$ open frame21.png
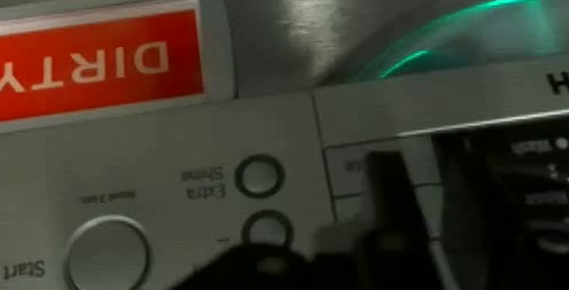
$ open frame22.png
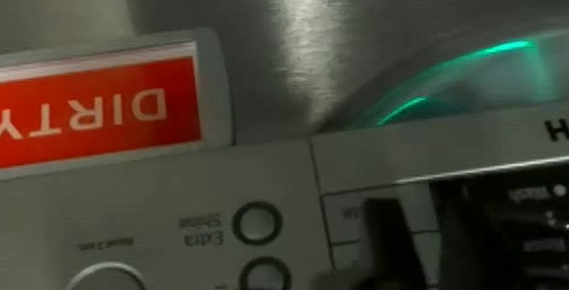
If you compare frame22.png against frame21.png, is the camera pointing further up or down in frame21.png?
Down.

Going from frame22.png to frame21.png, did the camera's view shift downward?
Yes.

